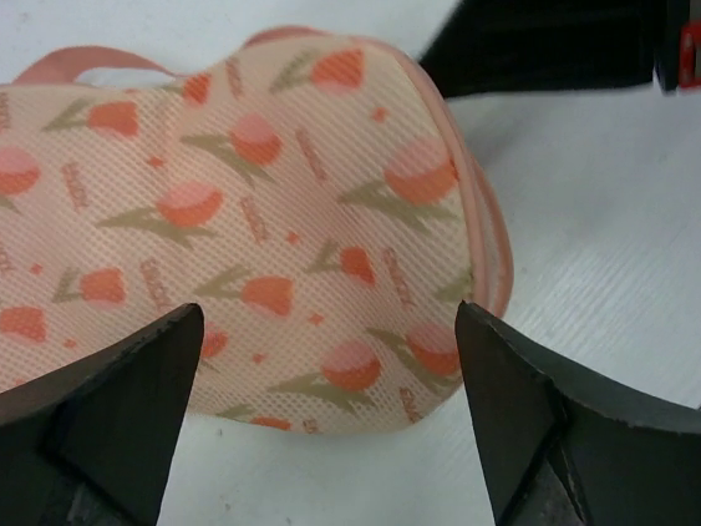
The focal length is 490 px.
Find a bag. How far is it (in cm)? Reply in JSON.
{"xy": [295, 188], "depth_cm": 20.0}
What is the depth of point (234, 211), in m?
0.212
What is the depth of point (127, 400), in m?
0.095
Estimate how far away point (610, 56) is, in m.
0.147
